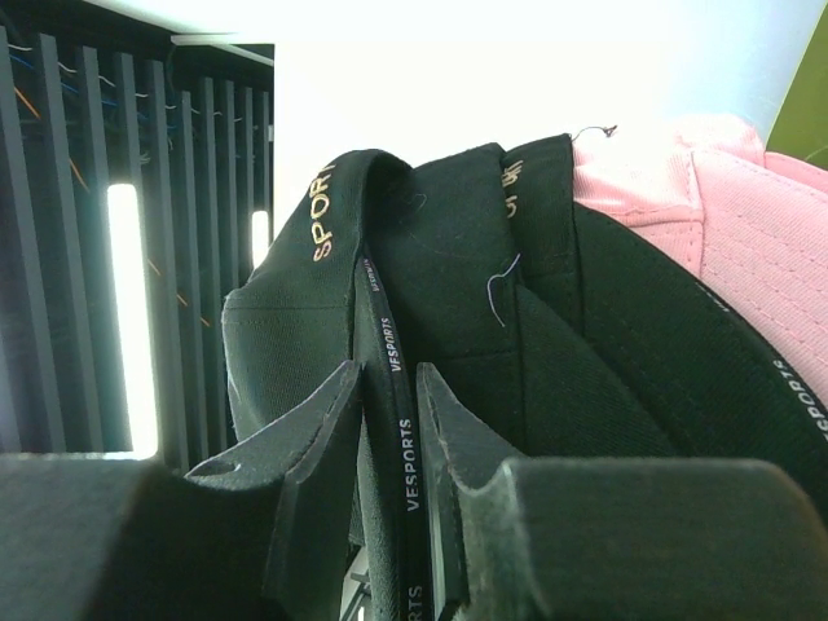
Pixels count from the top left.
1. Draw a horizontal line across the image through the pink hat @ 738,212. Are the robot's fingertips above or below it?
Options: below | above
below
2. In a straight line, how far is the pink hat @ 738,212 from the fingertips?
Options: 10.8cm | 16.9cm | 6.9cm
10.8cm
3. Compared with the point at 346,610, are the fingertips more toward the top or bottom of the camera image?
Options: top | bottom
top
